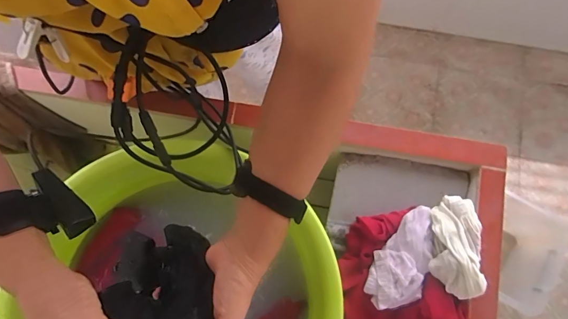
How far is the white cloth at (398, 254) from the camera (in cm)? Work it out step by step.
Edge pixels: (418, 205), (388, 309)
True size ≈ 13.9 cm
Apparent size = √((418 − 388)² + (309 − 205)²) = 108 px
Focal length ≈ 370 px
Distance from the camera = focal length × true size / apparent size = 370 × 13.9 / 108 = 47.6 cm
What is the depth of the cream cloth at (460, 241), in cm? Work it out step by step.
Edge pixels: (451, 195), (460, 299)
True size ≈ 12.8 cm
Apparent size = √((460 − 451)² + (299 − 195)²) = 104 px
Distance from the camera = focal length × true size / apparent size = 370 × 12.8 / 104 = 45.5 cm
